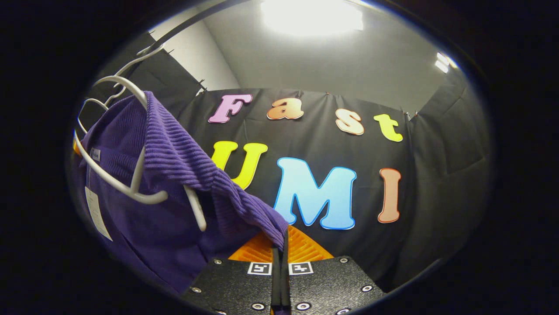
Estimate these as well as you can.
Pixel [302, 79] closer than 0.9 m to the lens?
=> No
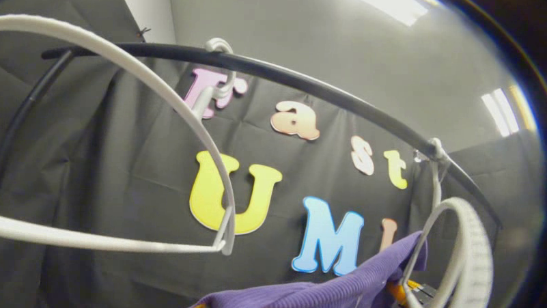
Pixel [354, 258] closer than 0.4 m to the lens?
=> No
